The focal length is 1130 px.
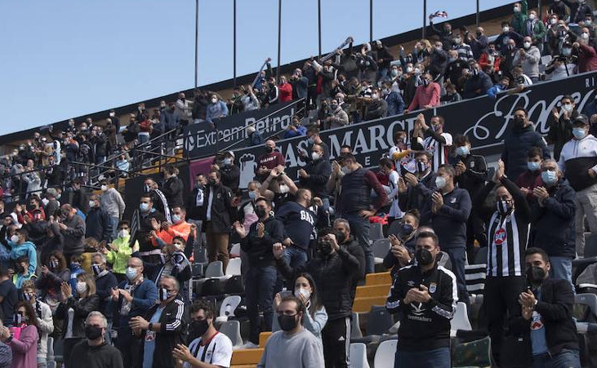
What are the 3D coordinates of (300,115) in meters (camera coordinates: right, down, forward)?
(0.04, -1.51, 24.82)

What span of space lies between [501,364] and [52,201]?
1496 cm

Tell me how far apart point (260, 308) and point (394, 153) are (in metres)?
3.44

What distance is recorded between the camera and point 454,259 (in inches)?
441

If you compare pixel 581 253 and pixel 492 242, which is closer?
pixel 492 242

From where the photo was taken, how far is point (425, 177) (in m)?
13.9

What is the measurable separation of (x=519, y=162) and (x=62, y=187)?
56.6ft

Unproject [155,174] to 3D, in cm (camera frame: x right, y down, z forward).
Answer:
(-310, -22, 2472)

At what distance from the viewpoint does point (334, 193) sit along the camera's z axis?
15.6m

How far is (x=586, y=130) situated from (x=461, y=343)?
10.9 ft

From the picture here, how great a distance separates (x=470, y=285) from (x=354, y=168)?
107 inches

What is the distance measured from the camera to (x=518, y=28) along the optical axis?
22.5m

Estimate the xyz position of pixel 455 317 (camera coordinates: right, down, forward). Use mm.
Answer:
(1535, 1311, 11049)

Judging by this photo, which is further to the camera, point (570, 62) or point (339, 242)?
point (570, 62)

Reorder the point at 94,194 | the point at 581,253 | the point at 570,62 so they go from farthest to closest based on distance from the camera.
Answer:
1. the point at 94,194
2. the point at 570,62
3. the point at 581,253

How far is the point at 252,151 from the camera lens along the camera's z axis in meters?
21.1

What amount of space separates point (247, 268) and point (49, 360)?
10.1 feet

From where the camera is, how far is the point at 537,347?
7966 mm

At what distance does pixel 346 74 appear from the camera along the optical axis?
25.4 meters

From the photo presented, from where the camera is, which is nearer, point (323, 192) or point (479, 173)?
point (479, 173)

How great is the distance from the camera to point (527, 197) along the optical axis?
34.1 feet

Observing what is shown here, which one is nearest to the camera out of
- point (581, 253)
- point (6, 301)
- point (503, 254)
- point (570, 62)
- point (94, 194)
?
point (503, 254)

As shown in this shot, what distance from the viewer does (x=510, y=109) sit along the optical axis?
17.0 meters
